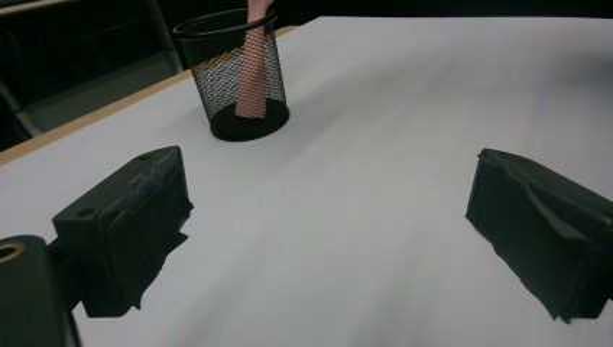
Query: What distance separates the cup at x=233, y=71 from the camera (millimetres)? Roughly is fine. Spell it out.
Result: Two hundred sixty millimetres.
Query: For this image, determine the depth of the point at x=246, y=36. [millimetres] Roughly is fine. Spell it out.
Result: Two hundred forty-seven millimetres.
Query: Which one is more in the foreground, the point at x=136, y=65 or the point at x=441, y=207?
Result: The point at x=441, y=207.
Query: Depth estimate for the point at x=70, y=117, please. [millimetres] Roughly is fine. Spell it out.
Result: One thousand four hundred seventy-two millimetres.
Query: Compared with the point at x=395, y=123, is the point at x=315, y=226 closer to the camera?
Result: Yes.
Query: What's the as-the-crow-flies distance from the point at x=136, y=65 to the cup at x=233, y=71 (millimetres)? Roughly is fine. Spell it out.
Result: One thousand seven hundred thirty-five millimetres.
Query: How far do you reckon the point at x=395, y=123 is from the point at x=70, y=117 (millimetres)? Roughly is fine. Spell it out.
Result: One thousand six hundred ninety-nine millimetres.
